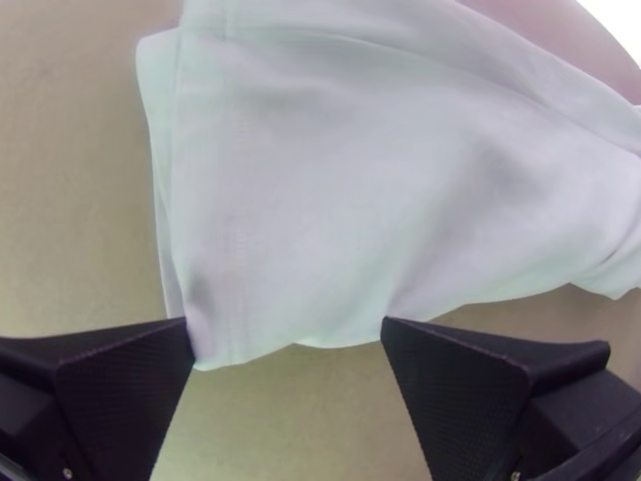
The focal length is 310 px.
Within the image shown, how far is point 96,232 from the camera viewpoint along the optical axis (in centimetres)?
11.7

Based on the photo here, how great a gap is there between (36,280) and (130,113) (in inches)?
4.01

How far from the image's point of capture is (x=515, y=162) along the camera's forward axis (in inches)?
5.51

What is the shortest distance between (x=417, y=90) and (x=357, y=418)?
173 mm

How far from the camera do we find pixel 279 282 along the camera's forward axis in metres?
0.111

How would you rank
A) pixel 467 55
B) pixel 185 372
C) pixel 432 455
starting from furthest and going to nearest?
pixel 467 55 → pixel 185 372 → pixel 432 455

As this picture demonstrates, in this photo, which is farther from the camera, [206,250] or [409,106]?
[409,106]

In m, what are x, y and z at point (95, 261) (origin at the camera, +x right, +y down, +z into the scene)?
(-0.106, 0.010, 0.118)

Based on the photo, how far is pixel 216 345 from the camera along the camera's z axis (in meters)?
0.102

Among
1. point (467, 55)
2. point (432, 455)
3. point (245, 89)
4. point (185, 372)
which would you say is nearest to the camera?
point (432, 455)

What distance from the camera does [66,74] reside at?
4.15 inches

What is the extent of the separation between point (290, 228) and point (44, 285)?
135mm

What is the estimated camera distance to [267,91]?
114mm

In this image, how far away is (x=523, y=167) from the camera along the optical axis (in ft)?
0.462

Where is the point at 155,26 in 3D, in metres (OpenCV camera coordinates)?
(-0.083, -0.115, 0.115)

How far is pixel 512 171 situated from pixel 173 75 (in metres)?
0.173

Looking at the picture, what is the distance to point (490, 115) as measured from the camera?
0.139 m

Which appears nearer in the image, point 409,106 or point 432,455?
point 432,455

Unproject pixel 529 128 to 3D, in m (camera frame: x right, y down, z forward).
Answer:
(0.129, -0.067, 0.146)

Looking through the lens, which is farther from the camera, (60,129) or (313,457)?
(313,457)

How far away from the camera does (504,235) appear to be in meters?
0.134

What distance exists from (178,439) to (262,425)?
49mm

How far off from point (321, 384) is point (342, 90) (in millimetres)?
140
